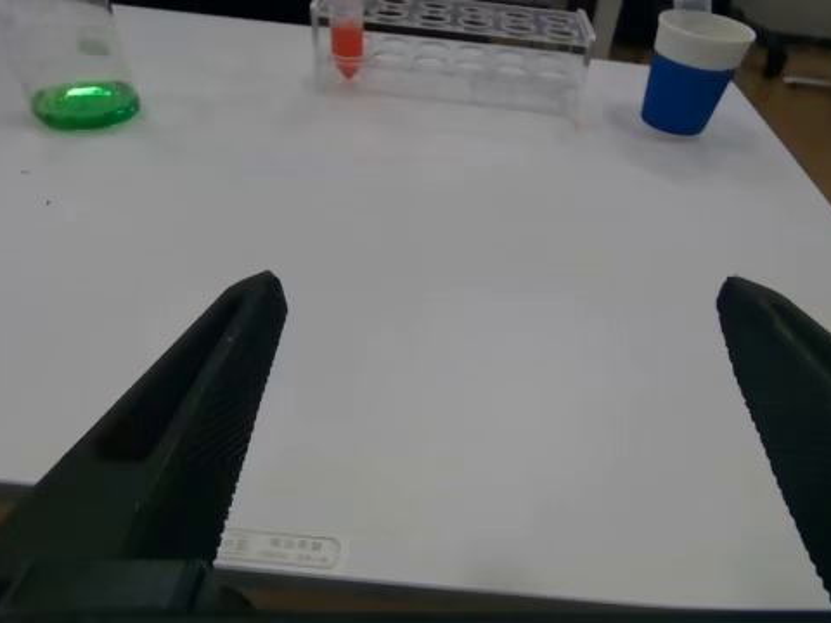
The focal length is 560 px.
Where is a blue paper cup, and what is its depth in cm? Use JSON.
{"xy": [703, 40], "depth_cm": 43.1}
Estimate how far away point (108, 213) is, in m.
0.35
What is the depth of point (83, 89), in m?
0.40
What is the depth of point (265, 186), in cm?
39.1
